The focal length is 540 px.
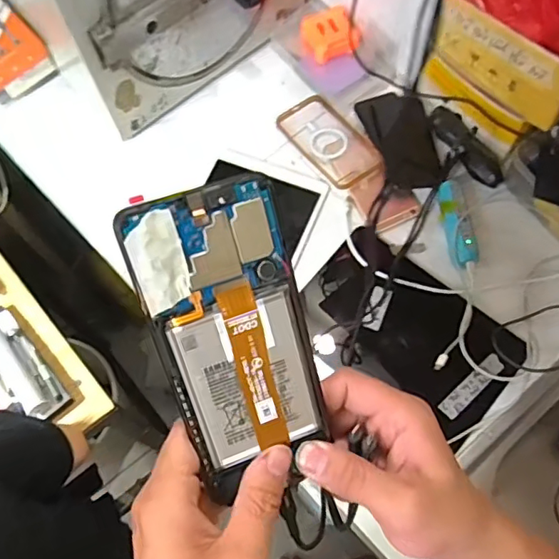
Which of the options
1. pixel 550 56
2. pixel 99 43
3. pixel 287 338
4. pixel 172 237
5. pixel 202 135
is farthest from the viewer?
pixel 202 135

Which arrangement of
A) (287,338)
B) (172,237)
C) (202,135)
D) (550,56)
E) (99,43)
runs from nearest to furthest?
1. (172,237)
2. (287,338)
3. (550,56)
4. (99,43)
5. (202,135)

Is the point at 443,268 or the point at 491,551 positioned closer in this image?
the point at 491,551

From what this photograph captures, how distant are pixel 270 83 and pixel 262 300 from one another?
65.3 centimetres

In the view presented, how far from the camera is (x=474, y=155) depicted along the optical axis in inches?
30.18

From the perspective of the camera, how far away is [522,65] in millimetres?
656

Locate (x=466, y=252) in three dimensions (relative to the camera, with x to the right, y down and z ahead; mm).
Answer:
(239, -28, 702)

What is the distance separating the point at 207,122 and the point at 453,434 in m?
0.54

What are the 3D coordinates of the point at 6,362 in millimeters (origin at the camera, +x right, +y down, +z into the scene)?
(-386, 123, 772)

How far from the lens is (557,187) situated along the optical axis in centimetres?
68.1

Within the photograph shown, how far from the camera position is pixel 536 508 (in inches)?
29.11

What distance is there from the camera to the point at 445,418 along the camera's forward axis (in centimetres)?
64.2

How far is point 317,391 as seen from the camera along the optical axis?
286 mm

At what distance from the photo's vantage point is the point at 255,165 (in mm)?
806

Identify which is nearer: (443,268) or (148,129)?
(443,268)

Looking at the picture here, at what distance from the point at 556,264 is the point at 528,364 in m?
0.14

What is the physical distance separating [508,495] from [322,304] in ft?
1.31

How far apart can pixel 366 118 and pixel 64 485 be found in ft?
2.09

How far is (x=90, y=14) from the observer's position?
655 mm

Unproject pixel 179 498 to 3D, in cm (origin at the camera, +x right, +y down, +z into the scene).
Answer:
(-4.9, 10.7, 25.1)

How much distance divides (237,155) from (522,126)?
0.37 m

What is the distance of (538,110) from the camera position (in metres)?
0.68
